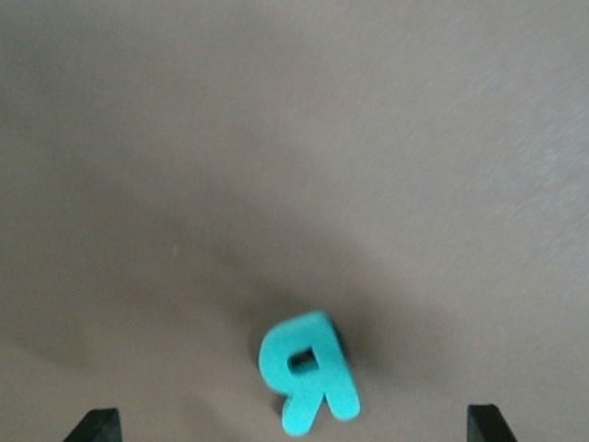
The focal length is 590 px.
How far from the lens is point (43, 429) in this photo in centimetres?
19.8

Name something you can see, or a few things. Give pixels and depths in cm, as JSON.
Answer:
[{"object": "teal letter", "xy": [308, 375], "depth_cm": 18.0}]

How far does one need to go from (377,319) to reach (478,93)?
0.248ft

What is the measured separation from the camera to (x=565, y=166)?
17.1cm

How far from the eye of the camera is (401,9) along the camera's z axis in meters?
0.164

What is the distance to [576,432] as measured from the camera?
188 millimetres

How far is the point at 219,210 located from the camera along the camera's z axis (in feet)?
0.589

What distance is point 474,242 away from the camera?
0.582 ft

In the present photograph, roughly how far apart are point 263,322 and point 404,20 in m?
0.101

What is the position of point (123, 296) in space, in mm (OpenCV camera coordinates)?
(-53, 23, 187)

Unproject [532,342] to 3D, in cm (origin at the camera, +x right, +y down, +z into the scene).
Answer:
(7.6, 3.9, 18.3)

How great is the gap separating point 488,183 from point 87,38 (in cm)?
12.5

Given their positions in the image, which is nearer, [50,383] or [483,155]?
[483,155]

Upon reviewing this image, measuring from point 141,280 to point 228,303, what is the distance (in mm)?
27

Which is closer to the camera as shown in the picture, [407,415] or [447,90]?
[447,90]

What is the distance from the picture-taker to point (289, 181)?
177 mm

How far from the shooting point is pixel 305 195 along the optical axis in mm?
177
